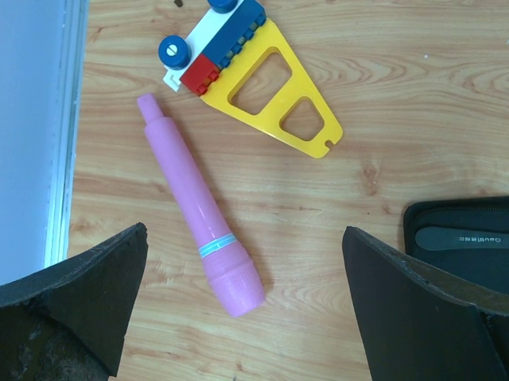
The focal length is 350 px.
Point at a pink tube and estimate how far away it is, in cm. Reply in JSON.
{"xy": [233, 278], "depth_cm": 29.8}
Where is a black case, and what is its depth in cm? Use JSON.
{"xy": [498, 240], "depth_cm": 27.5}
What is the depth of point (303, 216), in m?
0.33
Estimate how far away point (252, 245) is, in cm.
33.7
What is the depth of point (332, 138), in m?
0.30
